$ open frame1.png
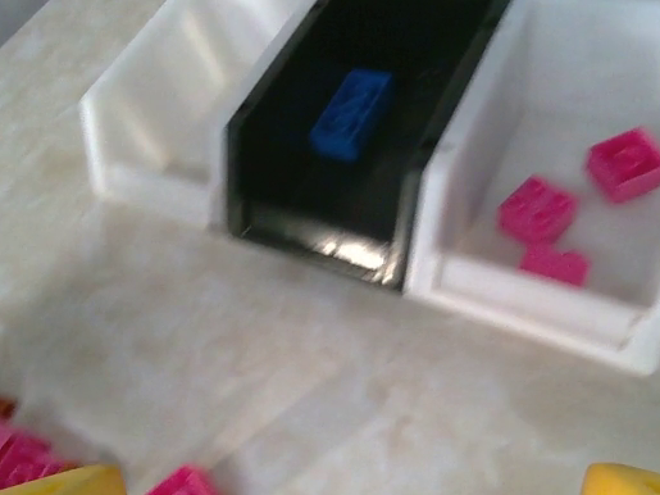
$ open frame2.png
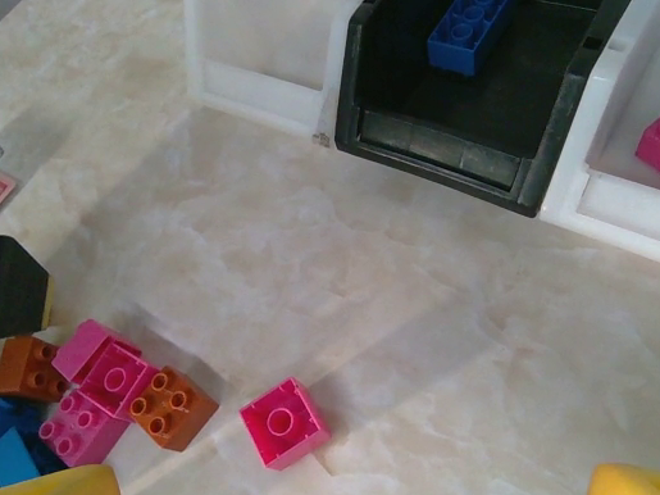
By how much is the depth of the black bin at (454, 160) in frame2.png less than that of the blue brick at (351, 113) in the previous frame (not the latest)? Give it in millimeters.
85 mm
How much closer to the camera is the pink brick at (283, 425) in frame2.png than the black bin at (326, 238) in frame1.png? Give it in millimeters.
38 mm
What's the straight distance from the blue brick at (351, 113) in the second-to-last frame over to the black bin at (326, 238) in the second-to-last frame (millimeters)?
112 mm
